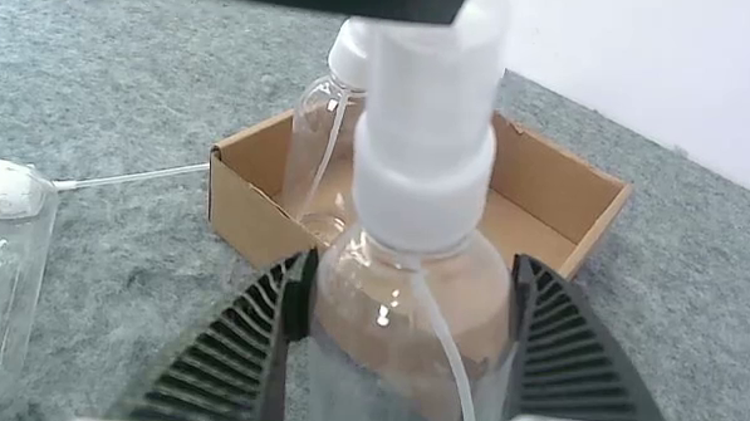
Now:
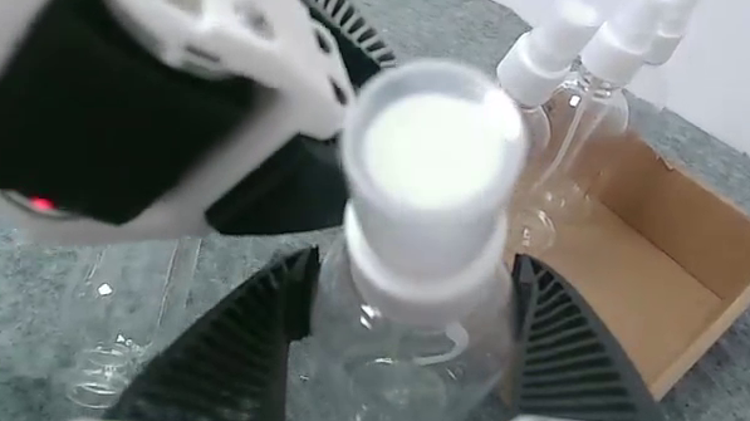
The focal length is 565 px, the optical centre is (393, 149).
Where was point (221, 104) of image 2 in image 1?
out of view
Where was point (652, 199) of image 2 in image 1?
[507, 162]
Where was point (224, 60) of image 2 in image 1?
out of view
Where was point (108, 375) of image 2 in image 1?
out of view
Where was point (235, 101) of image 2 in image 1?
out of view
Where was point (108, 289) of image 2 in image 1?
out of view
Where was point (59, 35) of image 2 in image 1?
out of view
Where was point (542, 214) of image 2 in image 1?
hidden
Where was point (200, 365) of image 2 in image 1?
on the gripper
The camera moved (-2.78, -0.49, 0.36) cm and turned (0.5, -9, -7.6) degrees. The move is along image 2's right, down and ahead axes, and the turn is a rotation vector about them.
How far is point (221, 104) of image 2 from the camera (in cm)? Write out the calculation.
Match in image 1: out of view, so can't triangulate
Depth by eye: about 8.8 cm
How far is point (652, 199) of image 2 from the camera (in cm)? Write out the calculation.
Match in image 1: (507, 162)
Lens distortion: small
With the camera's turn undone = (507, 162) rotated by (-0.5, 9, 7.6) degrees = (600, 189)
Shift in x = 600 - 652 = -52 px
Pixels from centre = 600 - 393 = 207 px
Depth = (focal length * move right - pixels from centre * move ahead) / shift = (565 * (-2.78) - 207 * 0.36) / (-52) = (-1570.7 - 74.52) / (-52) = -1645.22 / (-52) = 31.6 cm
